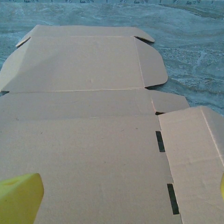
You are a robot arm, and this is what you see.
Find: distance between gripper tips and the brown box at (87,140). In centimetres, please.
~6.9 cm.
